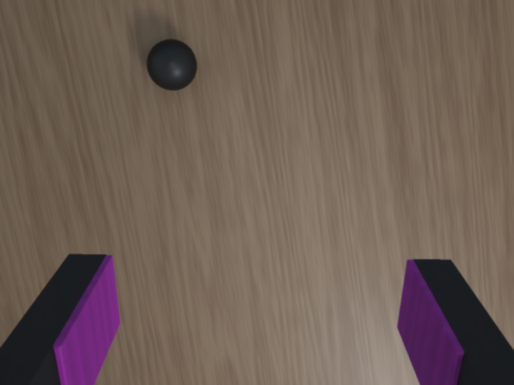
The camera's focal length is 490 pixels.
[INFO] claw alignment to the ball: left: 7 cm and up: 3 cm
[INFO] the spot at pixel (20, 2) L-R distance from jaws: left: 19 cm
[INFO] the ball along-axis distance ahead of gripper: 26 cm
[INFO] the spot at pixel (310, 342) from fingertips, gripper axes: right: 5 cm, down: 22 cm and forward: 25 cm
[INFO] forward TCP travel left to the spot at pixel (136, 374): 23 cm
